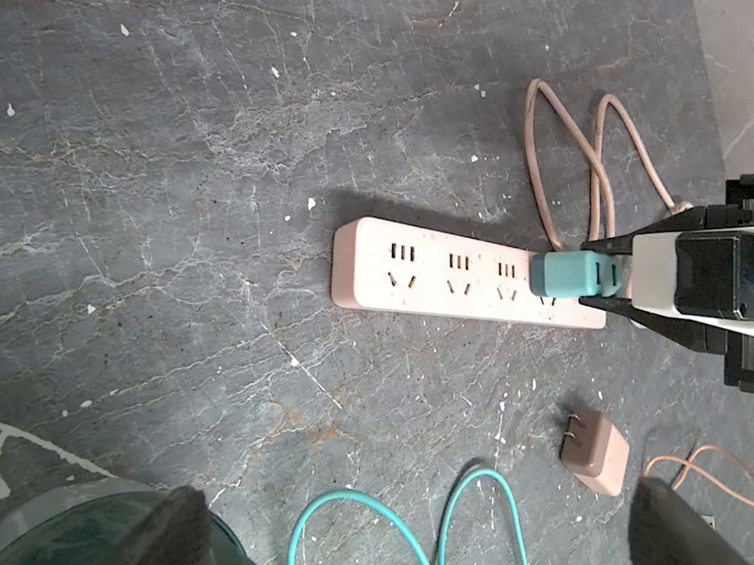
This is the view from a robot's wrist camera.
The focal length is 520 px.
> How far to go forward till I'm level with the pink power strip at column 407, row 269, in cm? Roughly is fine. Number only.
18
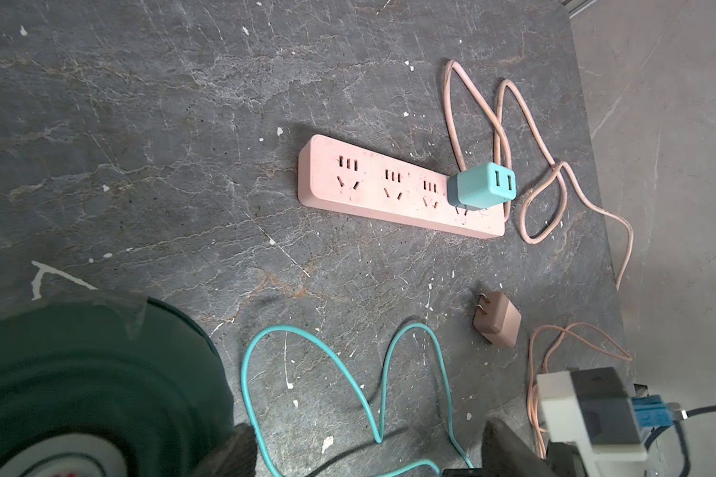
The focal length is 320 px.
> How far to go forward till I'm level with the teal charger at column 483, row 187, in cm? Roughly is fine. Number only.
19
